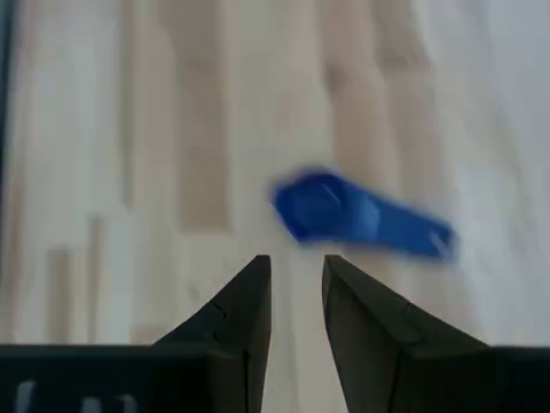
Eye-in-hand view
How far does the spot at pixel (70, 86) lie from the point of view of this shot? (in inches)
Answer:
Around 14.4in.
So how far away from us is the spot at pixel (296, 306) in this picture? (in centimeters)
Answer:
Around 28.0cm.
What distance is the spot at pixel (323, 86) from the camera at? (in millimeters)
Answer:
Around 309mm.
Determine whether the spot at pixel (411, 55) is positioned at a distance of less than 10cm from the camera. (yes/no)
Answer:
No.
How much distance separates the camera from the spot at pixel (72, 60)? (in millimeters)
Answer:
Around 371mm.
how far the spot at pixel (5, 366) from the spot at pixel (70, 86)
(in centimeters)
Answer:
Around 40.2cm.
